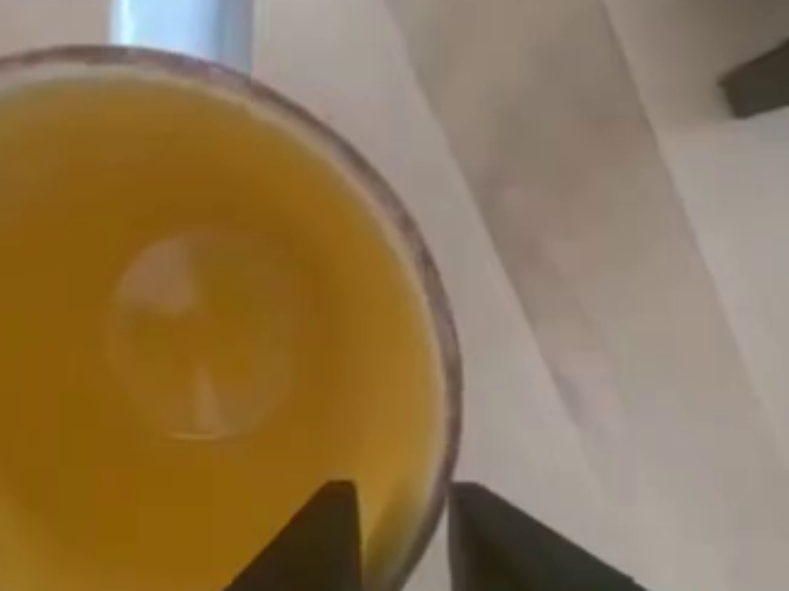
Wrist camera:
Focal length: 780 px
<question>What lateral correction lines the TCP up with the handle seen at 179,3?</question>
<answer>left by 0.030 meters</answer>
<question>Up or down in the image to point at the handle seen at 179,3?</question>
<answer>up</answer>
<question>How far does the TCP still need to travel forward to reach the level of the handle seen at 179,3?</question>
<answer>about 0.021 meters</answer>
